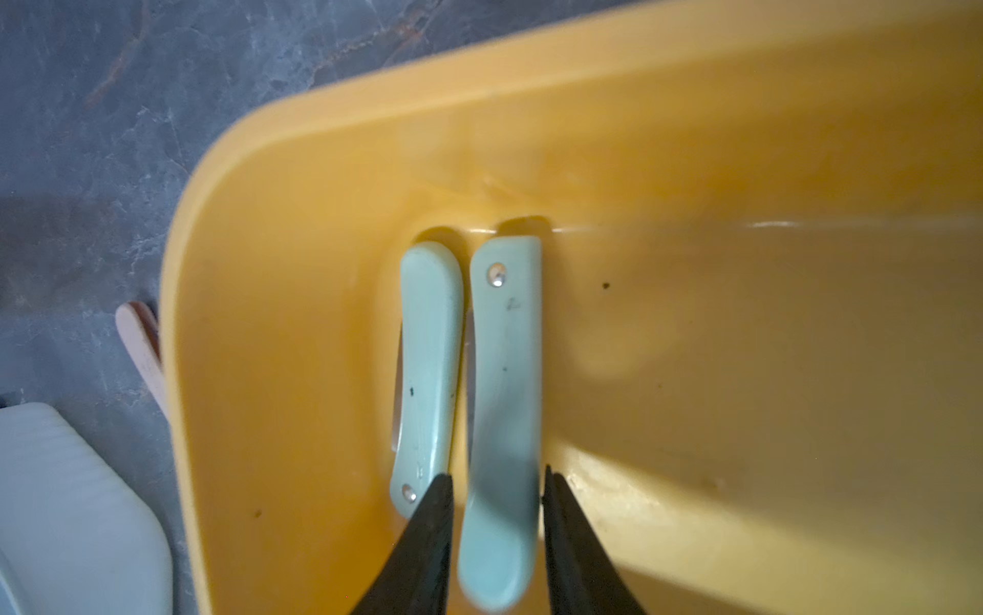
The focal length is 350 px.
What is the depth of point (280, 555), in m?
0.10
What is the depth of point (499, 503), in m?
0.09
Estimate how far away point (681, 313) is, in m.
0.09
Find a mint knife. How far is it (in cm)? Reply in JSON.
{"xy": [505, 372], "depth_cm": 9.5}
